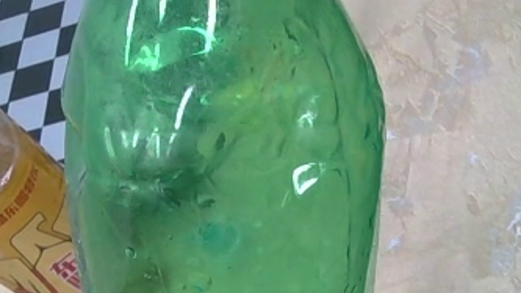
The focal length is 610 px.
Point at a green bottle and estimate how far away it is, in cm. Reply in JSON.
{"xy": [230, 179], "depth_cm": 8.7}
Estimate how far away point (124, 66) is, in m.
0.086
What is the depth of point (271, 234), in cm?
9.1
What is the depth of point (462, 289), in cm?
32.1
